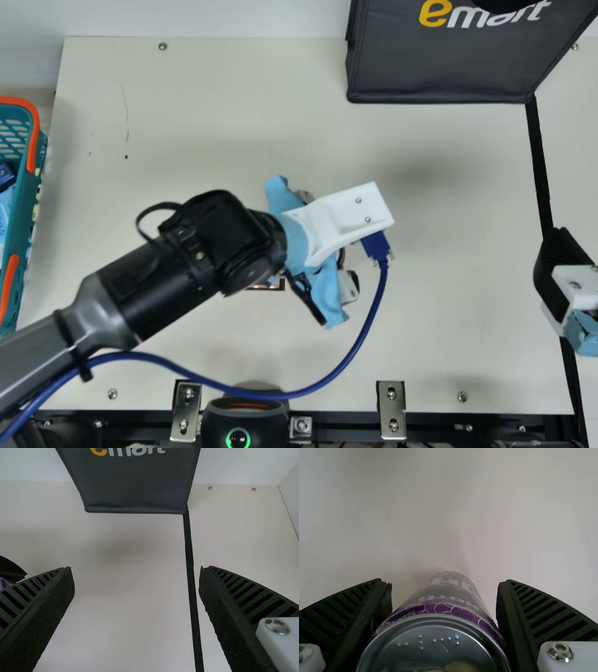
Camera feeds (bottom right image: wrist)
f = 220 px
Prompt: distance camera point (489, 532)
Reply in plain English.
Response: Point (489, 532) lies at roughly 245 millimeters from the camera.

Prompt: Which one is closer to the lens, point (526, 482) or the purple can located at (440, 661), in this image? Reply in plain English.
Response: Of the two, point (526, 482) and the purple can located at (440, 661), the one nearest the camera is the purple can located at (440, 661).

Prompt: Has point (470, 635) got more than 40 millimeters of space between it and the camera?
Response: yes

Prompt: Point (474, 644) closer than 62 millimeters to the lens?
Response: no

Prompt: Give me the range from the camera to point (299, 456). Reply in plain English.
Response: From where the picture was taken, point (299, 456) is about 257 millimeters away.

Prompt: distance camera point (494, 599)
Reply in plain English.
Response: Point (494, 599) is at a depth of 242 millimeters.

